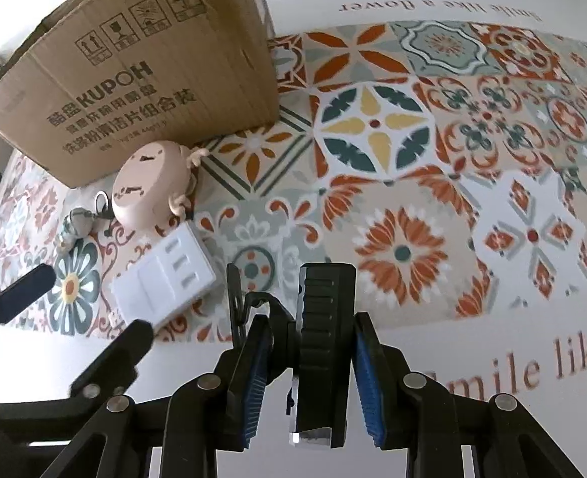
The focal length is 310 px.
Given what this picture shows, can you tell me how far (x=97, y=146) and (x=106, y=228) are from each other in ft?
0.235

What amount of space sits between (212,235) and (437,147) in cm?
16.7

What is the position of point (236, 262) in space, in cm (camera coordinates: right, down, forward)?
(-3.6, 1.5, 19.6)

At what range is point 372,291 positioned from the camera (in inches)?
6.68

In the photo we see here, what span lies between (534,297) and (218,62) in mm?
240

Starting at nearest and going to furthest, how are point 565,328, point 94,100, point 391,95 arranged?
point 565,328 → point 94,100 → point 391,95

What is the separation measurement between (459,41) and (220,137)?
0.818 feet

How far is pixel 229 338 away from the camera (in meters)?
0.179

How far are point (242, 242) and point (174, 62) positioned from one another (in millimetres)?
125

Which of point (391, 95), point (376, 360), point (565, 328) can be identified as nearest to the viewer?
point (376, 360)

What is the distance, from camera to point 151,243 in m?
0.218

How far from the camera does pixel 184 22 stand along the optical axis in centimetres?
13.2

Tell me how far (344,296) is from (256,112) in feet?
0.530

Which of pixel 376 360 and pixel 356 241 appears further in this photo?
pixel 356 241

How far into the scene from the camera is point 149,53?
0.146m

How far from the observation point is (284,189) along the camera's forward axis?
0.678 feet

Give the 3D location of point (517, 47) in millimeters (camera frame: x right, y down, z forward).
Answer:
(229, -203, 212)

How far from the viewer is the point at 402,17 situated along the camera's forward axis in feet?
0.842

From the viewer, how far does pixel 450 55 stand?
222 millimetres

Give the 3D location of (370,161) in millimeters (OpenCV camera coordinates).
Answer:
(52, -52, 199)

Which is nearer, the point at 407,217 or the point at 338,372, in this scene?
the point at 338,372

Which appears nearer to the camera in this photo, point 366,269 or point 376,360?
point 376,360

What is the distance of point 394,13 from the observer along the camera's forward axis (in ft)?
0.860
